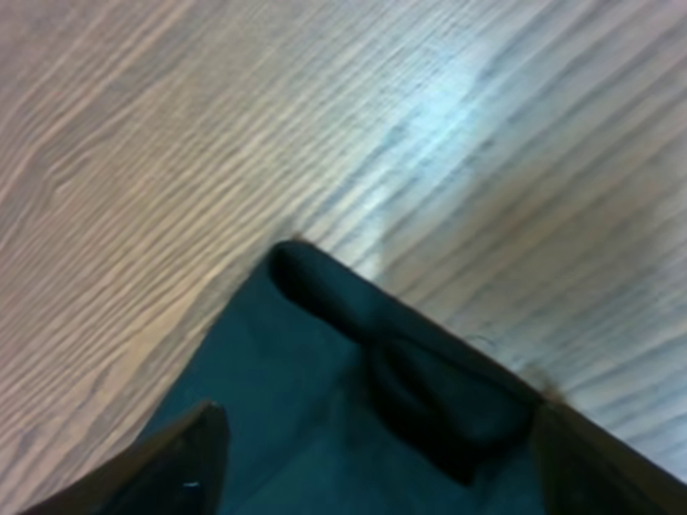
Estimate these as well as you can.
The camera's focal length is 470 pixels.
Operator: what depth is the spot at [355, 199] at
(in metres) Number only.
Robot: 0.187
Operator: what depth is the spot at [126, 100] at
(in metres) Number only.
Robot: 0.212
Operator: what depth is the spot at [566, 79] at
(in metres) Number only.
Robot: 0.154
Operator: what depth is the spot at [359, 110] at
(in metres) Number only.
Robot: 0.179
Operator: what depth is the spot at [445, 145] at
(in metres) Number only.
Robot: 0.171
Operator: what depth is the spot at [347, 163] at
(in metres) Number only.
Robot: 0.185
